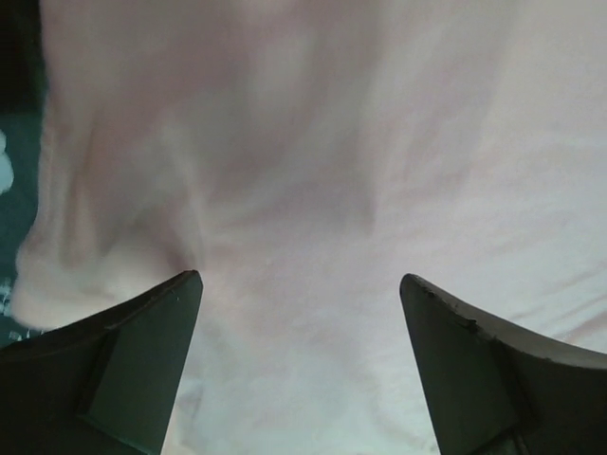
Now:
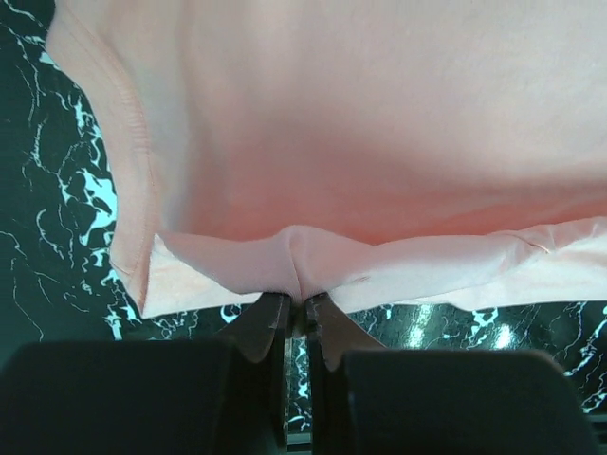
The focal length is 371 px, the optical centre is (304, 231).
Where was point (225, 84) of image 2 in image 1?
[224, 305]
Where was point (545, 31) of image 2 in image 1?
[556, 219]
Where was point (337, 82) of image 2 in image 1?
[348, 286]
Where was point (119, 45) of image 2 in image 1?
[92, 290]
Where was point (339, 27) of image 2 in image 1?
[354, 244]
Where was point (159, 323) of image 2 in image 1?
out of view
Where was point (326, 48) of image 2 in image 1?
[339, 261]
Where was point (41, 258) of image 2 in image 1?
out of view
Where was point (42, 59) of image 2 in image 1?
out of view
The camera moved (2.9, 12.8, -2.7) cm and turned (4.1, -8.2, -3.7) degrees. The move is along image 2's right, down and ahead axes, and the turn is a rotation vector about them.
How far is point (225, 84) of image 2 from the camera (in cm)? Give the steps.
Same point in image 1: (224, 305)
Lens distortion: small
With the camera's turn undone = (224, 305) rotated by (-4.1, 8.2, 3.7) degrees = (272, 328)
Shift in y = 328 - 84 = 244 px
Pixels from centre = 328 - 231 = 97 px
Depth = (focal length * move down - pixels from centre * move ahead) / shift = (371 * 12.8 - 97 * (-2.7)) / 244 = (4748.8 - (-261.9)) / 244 = 5010.7 / 244 = 20.5 cm
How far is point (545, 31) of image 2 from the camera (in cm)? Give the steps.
Same point in image 1: (556, 219)
Lens distortion: small
With the camera's turn undone = (556, 219) rotated by (-4.1, 8.2, 3.7) degrees = (643, 266)
Shift in y = 266 - 31 = 235 px
Pixels from centre = 266 - 231 = 35 px
Depth = (focal length * move down - pixels from centre * move ahead) / shift = (371 * 12.8 - 35 * (-2.7)) / 235 = (4748.8 - (-94.5)) / 235 = 4843.3 / 235 = 20.6 cm
